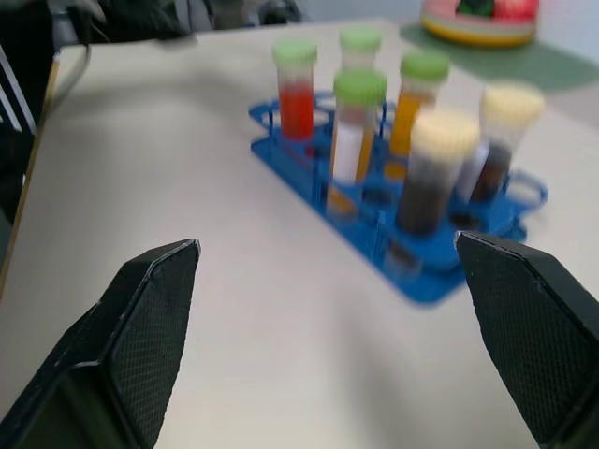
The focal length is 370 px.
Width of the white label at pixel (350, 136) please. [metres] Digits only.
0.017
